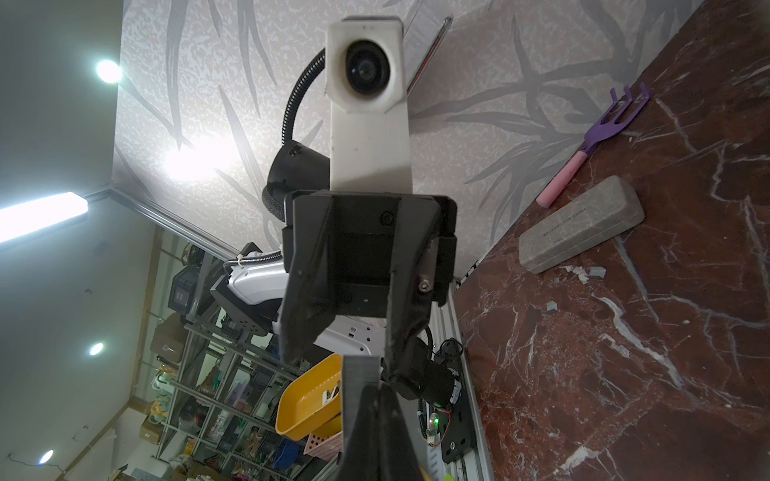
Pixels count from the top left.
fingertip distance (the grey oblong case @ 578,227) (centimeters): 40.4
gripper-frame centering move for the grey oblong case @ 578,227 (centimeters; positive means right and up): [28.6, -6.3]
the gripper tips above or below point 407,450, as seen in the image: above
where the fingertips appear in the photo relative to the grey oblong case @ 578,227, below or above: below
